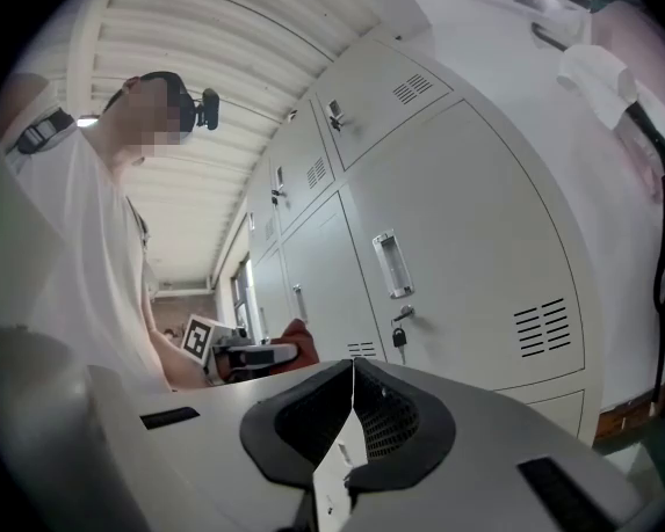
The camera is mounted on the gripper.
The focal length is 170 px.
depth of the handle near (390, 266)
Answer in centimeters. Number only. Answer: 27.1
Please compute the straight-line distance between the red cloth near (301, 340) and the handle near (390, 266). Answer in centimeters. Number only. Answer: 18.2
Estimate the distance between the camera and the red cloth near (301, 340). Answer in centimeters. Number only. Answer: 25.1
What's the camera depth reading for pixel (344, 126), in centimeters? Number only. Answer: 36.4
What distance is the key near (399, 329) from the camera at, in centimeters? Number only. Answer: 22.6
